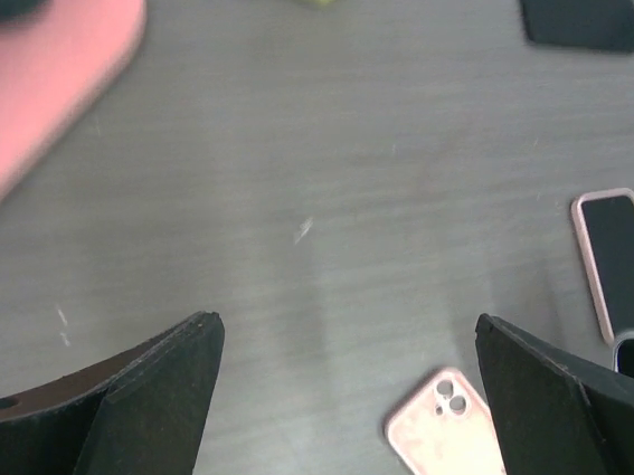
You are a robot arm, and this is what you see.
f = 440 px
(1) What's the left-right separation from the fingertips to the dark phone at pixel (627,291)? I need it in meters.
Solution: 0.271 m right
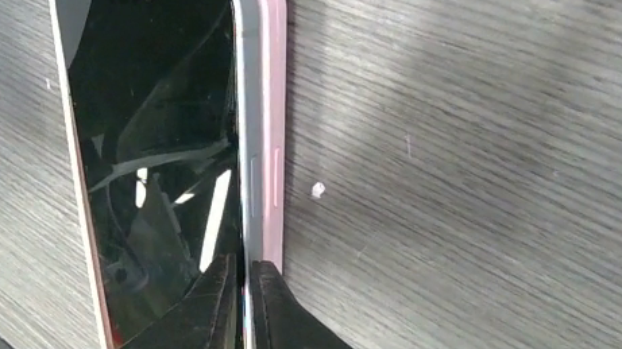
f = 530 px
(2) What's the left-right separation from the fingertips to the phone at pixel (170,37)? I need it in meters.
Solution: 0.019 m left
